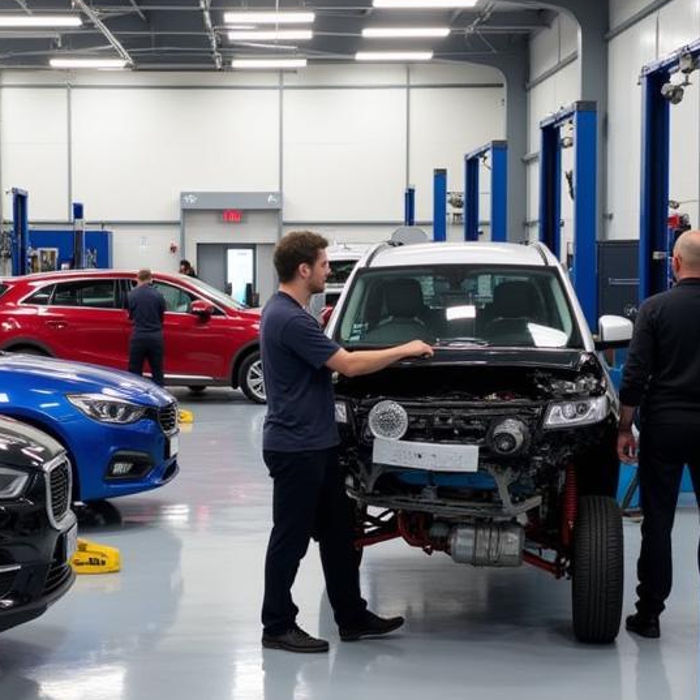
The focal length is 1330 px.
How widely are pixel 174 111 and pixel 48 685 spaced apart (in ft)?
80.1

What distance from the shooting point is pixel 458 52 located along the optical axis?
1025 inches

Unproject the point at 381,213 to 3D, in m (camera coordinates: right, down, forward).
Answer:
(0.66, -2.92, 28.56)

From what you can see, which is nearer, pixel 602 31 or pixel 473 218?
pixel 473 218

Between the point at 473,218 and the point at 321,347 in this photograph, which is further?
the point at 473,218

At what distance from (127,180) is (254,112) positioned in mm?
3108

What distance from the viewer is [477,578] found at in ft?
23.3

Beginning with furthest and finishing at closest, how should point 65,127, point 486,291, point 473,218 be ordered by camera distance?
point 65,127 → point 473,218 → point 486,291

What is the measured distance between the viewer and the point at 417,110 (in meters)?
28.5

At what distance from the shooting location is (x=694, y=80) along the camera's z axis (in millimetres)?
15758

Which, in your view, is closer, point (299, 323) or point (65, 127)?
point (299, 323)

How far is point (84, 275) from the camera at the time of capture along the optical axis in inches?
593

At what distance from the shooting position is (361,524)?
615 centimetres

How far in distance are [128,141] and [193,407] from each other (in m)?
14.0

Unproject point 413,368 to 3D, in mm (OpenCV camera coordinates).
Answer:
(272, 78, 5779)

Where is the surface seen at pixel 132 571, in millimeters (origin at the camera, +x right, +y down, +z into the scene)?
(-1162, 1183, 7056)

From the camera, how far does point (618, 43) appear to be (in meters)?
20.2

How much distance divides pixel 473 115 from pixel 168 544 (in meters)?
22.0

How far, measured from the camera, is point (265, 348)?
5.38m

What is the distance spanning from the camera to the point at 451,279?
664 cm

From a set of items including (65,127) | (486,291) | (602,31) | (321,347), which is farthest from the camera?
(65,127)

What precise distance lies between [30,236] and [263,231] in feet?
16.4

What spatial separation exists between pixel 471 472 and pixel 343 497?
550mm
